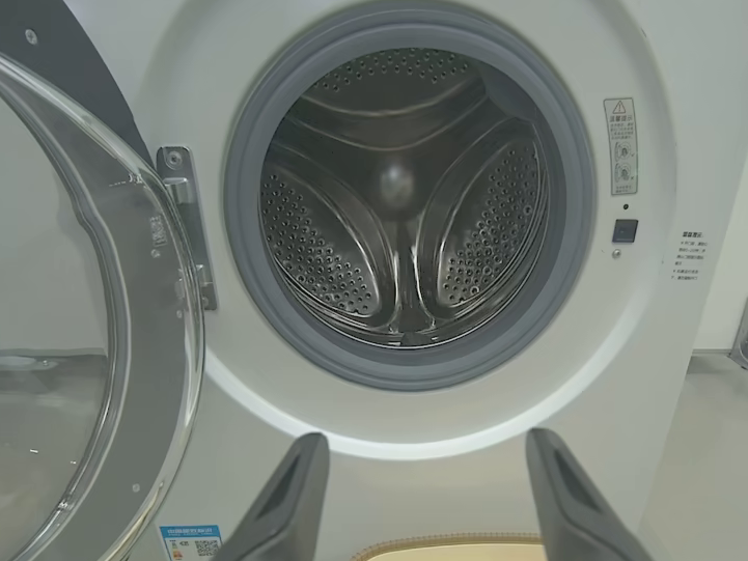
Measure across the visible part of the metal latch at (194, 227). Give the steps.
Real size ≈ 13.1 cm
Edges: (168, 146), (217, 299)
Size in pixels = √((217 − 168)² + (299 − 146)²) = 161 px
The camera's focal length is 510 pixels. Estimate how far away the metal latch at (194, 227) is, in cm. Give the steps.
Depth = focal length × real size ÷ size in pixels = 510 × 13.1 ÷ 161 = 41.5 cm
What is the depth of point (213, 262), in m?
0.45
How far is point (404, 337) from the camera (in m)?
0.52
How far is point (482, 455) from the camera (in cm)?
54.2
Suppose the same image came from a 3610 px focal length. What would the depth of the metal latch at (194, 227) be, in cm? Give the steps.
Depth = focal length × real size ÷ size in pixels = 3610 × 13.1 ÷ 161 = 293.7 cm
